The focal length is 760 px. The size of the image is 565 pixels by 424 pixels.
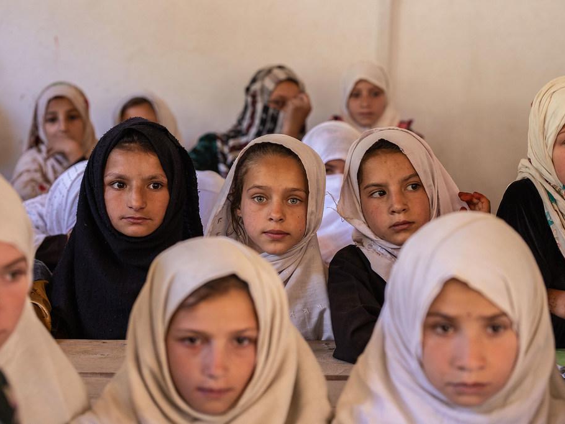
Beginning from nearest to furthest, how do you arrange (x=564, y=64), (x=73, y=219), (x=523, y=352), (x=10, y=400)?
(x=10, y=400) → (x=523, y=352) → (x=73, y=219) → (x=564, y=64)

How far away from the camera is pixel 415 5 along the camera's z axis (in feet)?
18.4

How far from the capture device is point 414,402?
171 centimetres

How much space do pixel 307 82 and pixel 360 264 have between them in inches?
137

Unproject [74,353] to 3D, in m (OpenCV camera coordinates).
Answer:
(-0.64, 0.43, 2.34)

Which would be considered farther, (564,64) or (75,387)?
(564,64)

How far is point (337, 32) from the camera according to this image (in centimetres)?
579

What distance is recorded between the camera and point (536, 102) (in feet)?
10.3

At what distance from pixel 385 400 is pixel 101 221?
152 centimetres

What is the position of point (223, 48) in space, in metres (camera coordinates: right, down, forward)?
(-0.45, -1.25, 5.86)

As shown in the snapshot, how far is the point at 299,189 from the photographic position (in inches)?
112

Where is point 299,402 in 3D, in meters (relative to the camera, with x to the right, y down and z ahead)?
(0.04, 0.44, 1.77)

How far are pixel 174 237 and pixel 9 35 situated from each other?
349 centimetres

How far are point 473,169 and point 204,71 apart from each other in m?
2.19

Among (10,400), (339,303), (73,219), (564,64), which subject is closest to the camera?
(10,400)

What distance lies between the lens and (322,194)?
290 centimetres

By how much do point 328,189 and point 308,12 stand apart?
210cm

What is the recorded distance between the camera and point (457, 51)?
18.6ft

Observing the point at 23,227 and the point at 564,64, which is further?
the point at 564,64

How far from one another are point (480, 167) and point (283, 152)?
3284 millimetres

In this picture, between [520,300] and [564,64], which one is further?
[564,64]

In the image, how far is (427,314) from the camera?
167 cm

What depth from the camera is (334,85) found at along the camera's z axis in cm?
598
